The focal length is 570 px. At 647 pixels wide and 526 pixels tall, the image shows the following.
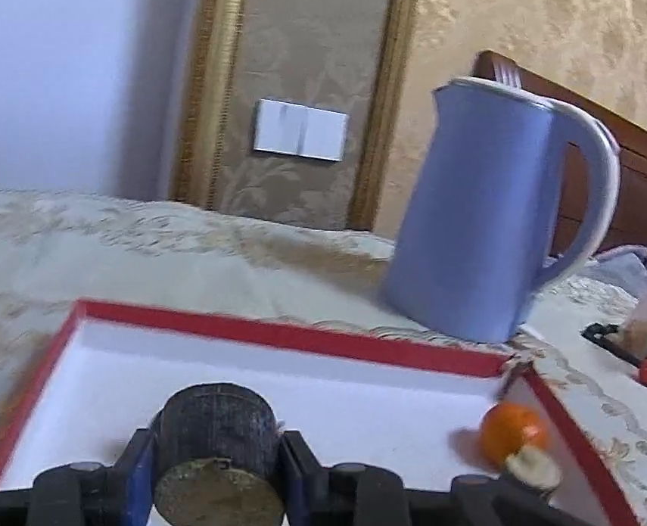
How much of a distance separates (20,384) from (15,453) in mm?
85

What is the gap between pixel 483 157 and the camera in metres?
0.477

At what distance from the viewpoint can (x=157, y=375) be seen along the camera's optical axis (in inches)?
12.89

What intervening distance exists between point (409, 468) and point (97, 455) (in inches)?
6.77

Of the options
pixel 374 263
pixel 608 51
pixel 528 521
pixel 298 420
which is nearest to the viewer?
pixel 528 521

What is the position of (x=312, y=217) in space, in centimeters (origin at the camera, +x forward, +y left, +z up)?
(106.1, 2.1, 8.5)

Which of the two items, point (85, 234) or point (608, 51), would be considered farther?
point (608, 51)

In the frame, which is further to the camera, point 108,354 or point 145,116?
point 145,116

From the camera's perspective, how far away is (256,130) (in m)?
0.941

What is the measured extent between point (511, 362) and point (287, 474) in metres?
0.318

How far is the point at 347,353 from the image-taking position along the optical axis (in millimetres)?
373

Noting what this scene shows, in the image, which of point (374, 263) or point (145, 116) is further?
point (145, 116)

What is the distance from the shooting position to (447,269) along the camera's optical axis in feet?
1.651

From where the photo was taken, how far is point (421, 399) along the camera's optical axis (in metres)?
0.377

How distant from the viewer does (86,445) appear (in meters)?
0.251

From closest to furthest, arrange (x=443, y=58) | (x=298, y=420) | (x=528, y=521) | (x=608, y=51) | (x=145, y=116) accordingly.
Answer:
(x=528, y=521) → (x=298, y=420) → (x=145, y=116) → (x=443, y=58) → (x=608, y=51)

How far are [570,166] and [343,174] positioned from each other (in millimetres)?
629

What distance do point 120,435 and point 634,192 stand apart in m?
1.636

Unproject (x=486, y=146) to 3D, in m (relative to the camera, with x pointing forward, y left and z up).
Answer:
(0.475, -0.145, 0.102)

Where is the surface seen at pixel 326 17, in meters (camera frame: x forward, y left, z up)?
(0.934, -0.019, 0.432)

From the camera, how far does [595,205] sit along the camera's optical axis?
459mm

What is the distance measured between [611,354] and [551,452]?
29.7 centimetres

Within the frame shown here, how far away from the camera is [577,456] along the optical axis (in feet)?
1.029
